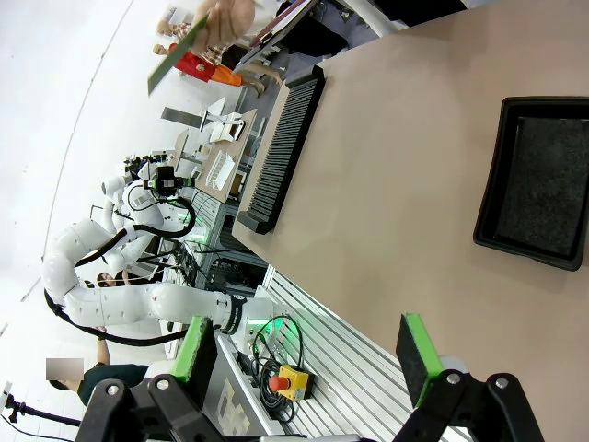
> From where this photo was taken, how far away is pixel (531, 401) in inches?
9.7
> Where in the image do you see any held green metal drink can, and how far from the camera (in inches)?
Not in frame.
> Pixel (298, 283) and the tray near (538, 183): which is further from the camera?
pixel (298, 283)
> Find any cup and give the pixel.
Not visible.
